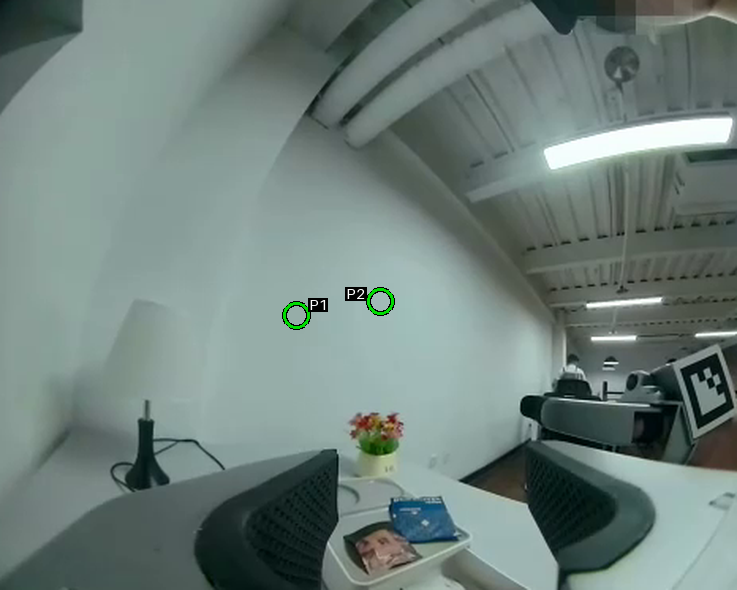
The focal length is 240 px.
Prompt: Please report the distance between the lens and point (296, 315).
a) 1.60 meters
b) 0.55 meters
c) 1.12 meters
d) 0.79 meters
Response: c)

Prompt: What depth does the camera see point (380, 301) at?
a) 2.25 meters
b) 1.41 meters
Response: b)

